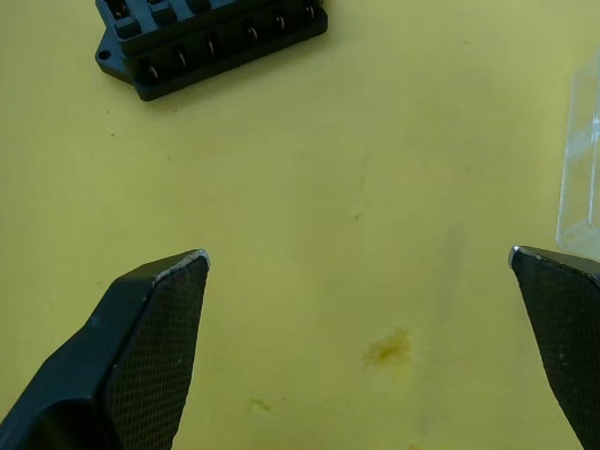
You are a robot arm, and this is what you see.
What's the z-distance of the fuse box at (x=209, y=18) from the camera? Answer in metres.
0.18 m

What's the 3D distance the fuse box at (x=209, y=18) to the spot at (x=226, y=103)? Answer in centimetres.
3 cm

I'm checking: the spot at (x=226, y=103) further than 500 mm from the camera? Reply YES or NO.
NO

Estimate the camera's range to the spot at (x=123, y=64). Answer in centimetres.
19 cm

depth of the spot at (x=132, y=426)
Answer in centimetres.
6 cm

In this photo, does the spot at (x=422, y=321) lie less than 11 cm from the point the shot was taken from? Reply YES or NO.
NO

